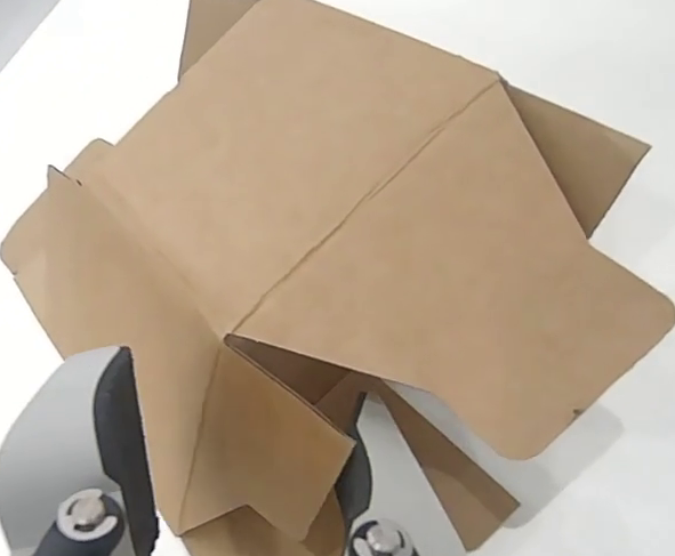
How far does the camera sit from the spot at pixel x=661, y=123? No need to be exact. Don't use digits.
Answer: Nineteen centimetres.
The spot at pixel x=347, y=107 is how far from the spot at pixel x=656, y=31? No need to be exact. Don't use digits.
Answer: Twelve centimetres.
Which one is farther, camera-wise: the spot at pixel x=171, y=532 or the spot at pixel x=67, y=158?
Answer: The spot at pixel x=67, y=158.
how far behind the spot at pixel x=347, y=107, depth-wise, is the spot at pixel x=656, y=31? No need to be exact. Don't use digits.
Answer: Seven centimetres.
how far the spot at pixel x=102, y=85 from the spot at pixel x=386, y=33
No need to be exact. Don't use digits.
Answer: Twenty-one centimetres.
